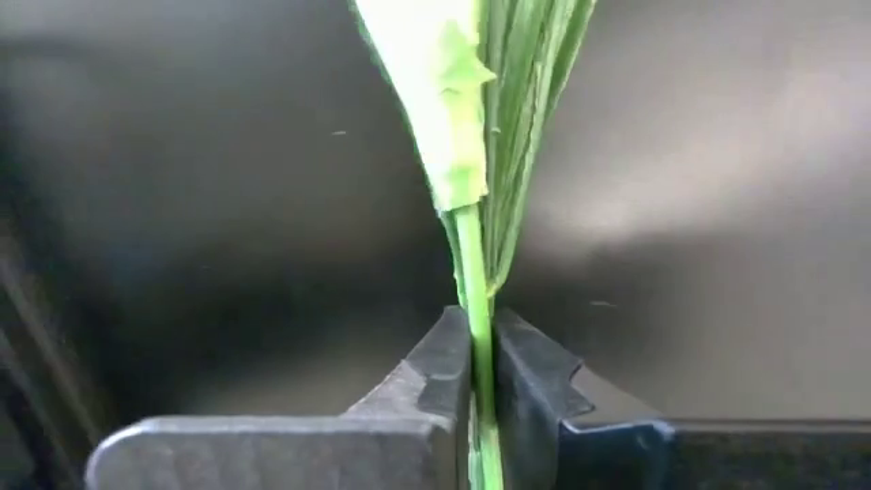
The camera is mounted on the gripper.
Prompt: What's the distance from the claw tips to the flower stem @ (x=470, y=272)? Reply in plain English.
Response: The distance separating the flower stem @ (x=470, y=272) from the fingertips is 0.03 m.

